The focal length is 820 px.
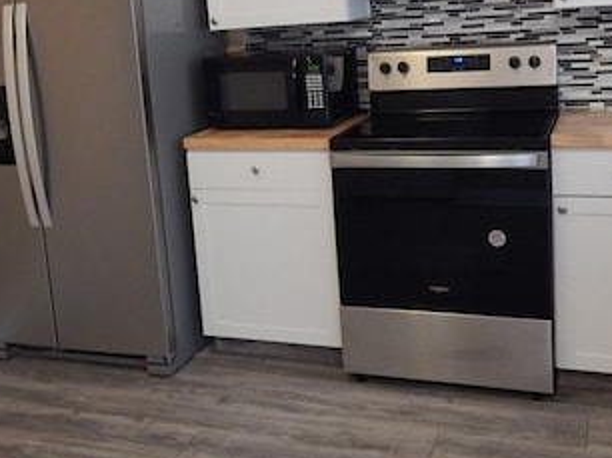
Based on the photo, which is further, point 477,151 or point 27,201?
point 27,201

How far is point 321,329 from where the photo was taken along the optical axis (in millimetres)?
3053

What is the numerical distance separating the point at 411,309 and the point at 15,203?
1551 mm

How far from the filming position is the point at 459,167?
2600 millimetres

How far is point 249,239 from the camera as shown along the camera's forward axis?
3.06 m

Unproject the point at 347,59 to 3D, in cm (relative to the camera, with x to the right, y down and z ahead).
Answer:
(16, -66, 313)

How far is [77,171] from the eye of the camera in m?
3.01

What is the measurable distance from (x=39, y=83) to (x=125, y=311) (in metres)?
0.91

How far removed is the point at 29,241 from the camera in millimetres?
3164

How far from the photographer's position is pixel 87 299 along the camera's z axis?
3.15 metres

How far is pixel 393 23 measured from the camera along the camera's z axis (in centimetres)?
322

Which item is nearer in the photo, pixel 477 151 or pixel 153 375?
pixel 477 151

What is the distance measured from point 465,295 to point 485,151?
49cm

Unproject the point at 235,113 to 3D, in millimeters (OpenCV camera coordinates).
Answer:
(-275, -449, 3118)

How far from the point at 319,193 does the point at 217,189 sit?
409 millimetres

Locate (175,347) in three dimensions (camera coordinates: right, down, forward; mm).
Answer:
(-494, 437, 3137)

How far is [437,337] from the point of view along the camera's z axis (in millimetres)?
2799

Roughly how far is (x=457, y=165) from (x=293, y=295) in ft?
2.71

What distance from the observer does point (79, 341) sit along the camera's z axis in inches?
127

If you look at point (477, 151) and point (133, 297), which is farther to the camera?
point (133, 297)

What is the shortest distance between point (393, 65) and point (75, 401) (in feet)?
5.60
